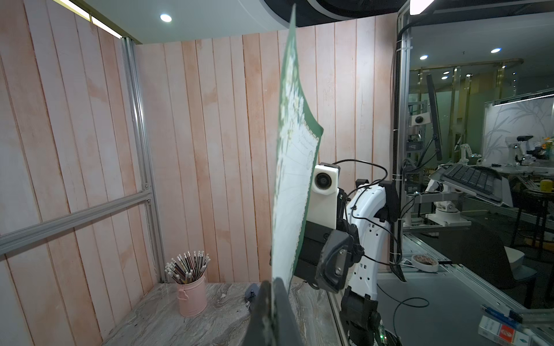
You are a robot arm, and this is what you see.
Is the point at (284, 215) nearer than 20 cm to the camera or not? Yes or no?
yes

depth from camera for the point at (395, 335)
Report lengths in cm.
53.2 cm

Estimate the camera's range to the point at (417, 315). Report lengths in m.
0.586 m

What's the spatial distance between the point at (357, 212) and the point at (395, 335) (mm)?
381 mm

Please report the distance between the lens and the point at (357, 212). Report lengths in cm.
43.1 cm

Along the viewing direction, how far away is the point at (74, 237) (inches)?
21.2 in

